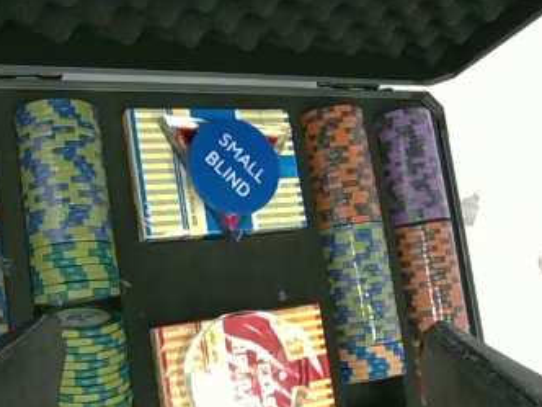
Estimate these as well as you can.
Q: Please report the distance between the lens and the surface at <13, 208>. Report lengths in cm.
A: Roughly 28 cm.
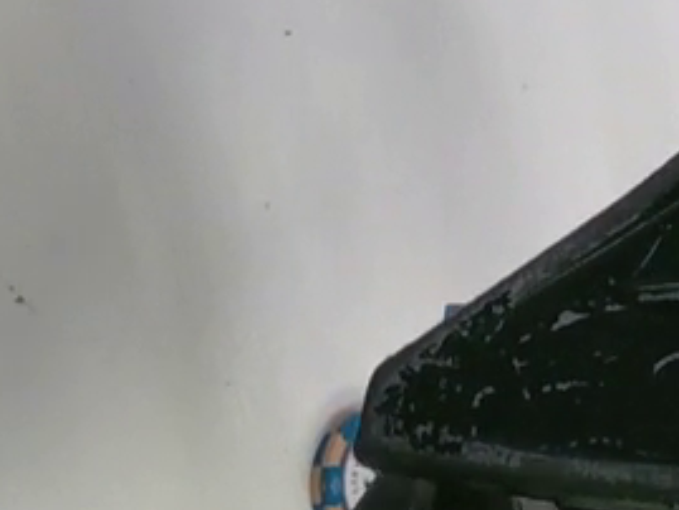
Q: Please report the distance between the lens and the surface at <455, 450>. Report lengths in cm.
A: Roughly 11 cm.
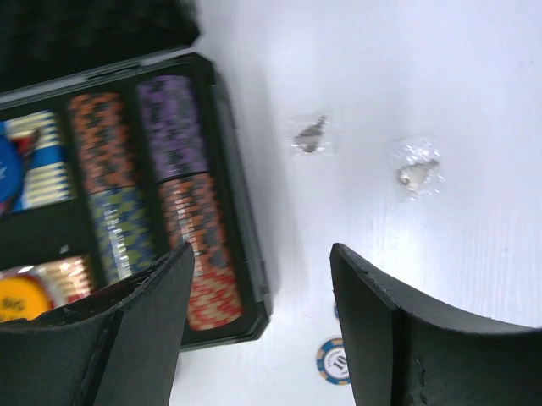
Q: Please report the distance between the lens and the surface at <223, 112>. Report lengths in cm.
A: Roughly 24 cm.
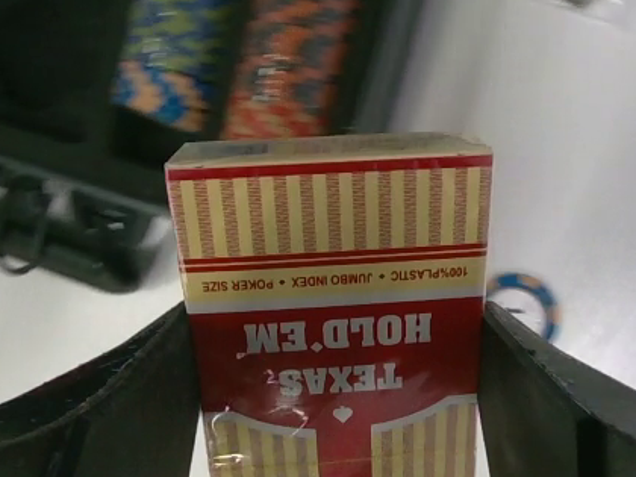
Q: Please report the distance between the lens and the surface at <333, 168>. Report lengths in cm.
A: Roughly 12 cm.
